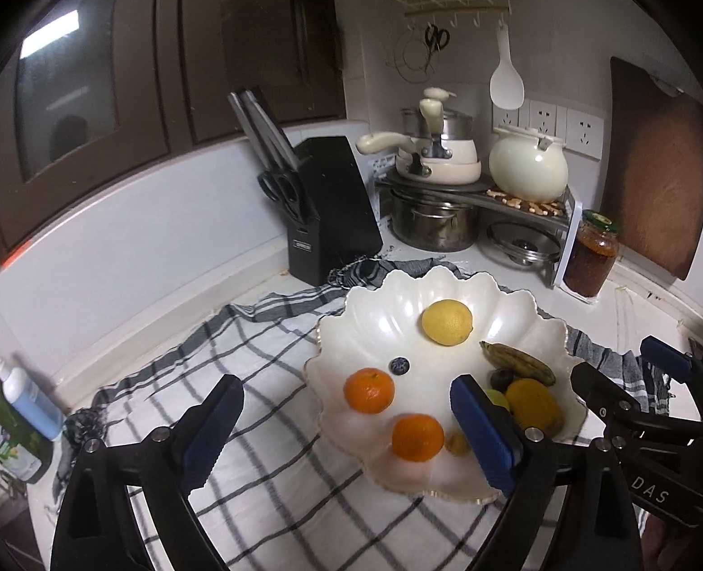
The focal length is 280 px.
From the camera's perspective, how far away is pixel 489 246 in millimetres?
544

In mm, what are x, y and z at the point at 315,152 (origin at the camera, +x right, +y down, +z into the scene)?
(-50, -188, 358)

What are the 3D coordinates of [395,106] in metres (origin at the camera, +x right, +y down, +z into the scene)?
(0.104, -0.422, 0.547)

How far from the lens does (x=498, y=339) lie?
1.024 feet

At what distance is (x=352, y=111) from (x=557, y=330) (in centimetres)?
59.5

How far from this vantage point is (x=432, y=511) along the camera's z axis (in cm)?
17.2

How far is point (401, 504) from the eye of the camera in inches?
7.20

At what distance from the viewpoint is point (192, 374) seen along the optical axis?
31.1cm

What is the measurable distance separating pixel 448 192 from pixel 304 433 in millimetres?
436

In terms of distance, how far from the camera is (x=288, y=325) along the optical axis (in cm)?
38.1

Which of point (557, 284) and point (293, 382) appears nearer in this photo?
point (293, 382)

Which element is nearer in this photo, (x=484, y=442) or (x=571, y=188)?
(x=484, y=442)

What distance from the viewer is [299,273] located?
47.5 cm

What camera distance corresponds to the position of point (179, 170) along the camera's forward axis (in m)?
0.320

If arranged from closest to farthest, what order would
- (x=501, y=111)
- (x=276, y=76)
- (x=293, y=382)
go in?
(x=293, y=382), (x=276, y=76), (x=501, y=111)

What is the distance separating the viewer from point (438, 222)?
49.1 cm

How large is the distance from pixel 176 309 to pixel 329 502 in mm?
354

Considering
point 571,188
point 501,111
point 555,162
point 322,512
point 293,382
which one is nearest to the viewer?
point 322,512

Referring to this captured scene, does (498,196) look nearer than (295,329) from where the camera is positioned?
No

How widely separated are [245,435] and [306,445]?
6.8cm

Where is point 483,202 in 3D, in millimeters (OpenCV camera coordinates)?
(224, -143, 419)

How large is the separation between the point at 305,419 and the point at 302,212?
282 millimetres

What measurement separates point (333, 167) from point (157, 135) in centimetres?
29.8
